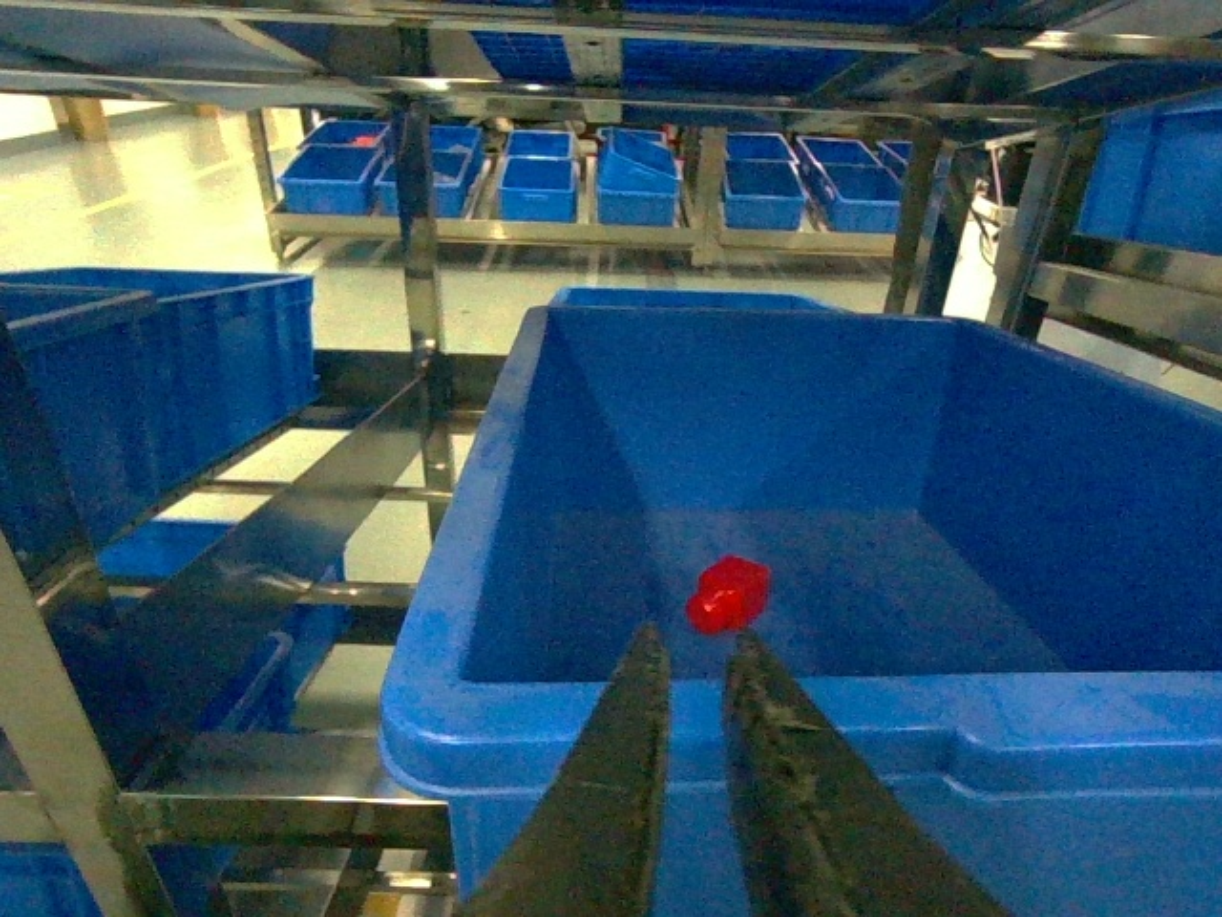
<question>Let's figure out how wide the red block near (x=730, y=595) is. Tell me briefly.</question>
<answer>Maybe 4.7 cm.</answer>
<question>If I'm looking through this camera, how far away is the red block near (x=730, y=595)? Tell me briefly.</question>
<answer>The red block near (x=730, y=595) sits about 48.7 cm away.</answer>
